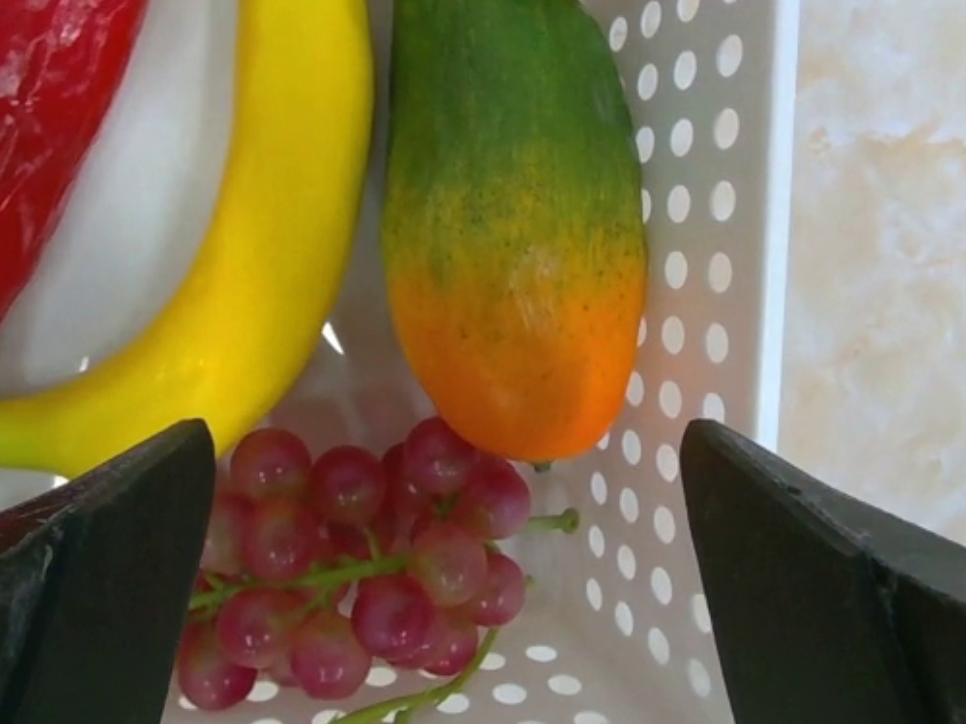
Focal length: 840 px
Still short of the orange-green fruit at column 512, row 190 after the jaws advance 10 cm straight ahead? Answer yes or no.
no
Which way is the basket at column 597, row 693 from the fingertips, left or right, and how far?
3 cm right
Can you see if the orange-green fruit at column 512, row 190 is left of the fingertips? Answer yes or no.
no
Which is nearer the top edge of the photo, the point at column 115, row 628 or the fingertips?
the fingertips
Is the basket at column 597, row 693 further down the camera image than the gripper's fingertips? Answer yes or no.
yes
